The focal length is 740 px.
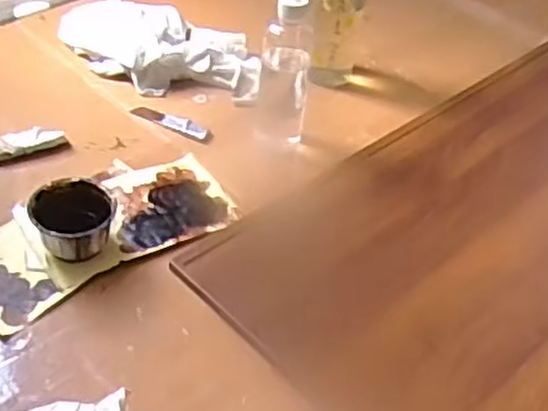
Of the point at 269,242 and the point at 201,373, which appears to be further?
the point at 269,242

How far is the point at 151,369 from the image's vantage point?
65.2cm

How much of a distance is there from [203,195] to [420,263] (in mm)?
251

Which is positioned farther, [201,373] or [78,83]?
[78,83]

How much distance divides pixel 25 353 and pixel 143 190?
240 mm

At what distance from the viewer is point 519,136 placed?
97.4 centimetres

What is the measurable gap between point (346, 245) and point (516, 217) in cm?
23.8

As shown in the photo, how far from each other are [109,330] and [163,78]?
16.24 inches

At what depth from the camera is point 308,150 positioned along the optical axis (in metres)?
0.912

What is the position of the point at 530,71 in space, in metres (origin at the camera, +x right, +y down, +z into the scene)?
(0.372, -0.194, 1.079)

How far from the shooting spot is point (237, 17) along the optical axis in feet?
3.820

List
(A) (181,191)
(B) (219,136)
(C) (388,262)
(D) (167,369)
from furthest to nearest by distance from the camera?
(B) (219,136) > (A) (181,191) > (C) (388,262) > (D) (167,369)

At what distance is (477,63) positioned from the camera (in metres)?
1.100

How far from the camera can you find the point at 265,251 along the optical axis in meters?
0.747

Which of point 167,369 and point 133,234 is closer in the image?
point 167,369

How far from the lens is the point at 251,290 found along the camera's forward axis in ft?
2.345

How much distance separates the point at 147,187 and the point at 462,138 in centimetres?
40.6

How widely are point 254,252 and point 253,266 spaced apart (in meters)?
0.019

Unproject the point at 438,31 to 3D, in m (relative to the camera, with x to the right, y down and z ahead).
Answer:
(0.263, -0.278, 1.189)

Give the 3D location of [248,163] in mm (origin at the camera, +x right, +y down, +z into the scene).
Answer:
(-31, -51, 892)

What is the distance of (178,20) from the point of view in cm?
103.3

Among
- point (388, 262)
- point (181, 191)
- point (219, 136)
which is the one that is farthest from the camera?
point (219, 136)

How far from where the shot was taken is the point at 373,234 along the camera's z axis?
0.769 meters
